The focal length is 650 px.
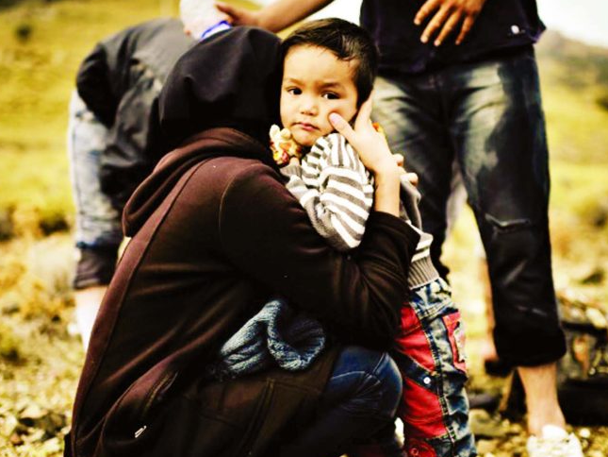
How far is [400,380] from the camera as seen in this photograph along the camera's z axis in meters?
1.93

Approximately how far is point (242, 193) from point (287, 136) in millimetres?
426

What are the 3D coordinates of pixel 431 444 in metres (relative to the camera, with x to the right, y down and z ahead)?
(0.39, 0.66, 1.99)

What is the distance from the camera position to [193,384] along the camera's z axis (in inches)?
69.9

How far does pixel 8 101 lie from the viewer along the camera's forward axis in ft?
119

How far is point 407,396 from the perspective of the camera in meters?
2.02

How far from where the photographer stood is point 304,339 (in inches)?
72.9

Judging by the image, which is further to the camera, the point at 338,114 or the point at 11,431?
the point at 11,431

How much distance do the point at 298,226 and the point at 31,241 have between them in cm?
649

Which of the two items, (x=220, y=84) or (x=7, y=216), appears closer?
(x=220, y=84)

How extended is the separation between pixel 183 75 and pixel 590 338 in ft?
7.75

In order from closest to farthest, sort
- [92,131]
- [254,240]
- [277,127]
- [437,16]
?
1. [254,240]
2. [277,127]
3. [437,16]
4. [92,131]

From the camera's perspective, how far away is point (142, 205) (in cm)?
187

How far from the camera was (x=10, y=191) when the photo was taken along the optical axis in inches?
411

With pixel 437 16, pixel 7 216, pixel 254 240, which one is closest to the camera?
pixel 254 240

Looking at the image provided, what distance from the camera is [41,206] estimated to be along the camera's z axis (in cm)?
848

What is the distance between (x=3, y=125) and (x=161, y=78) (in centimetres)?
3311

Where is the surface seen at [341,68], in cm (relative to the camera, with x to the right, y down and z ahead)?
(12, -50, 205)

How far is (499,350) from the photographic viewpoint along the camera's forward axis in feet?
8.58

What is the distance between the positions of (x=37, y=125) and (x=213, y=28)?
33.5 metres

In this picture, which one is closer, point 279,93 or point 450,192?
point 279,93

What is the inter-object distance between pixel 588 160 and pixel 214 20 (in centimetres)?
2387

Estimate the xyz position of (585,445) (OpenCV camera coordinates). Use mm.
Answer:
(1256, 964, 2860)
